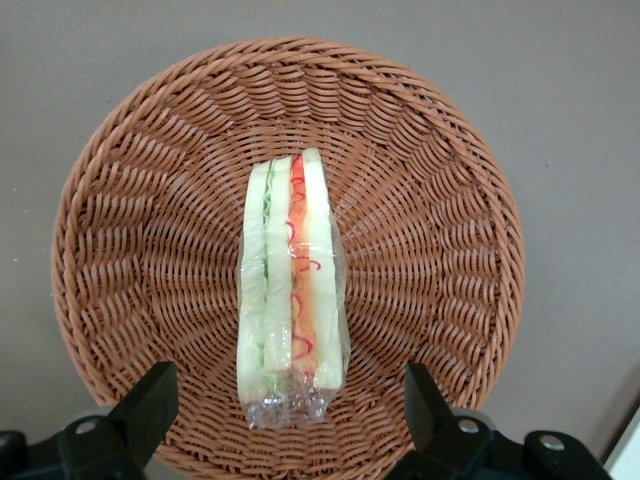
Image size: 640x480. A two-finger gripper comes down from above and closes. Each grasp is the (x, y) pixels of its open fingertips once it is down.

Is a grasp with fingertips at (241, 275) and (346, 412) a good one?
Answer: No

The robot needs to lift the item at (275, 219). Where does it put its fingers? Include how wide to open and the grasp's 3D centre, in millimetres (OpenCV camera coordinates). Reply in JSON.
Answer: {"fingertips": [[206, 309], [374, 292]], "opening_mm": 86, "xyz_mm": [-17, 28, 197]}

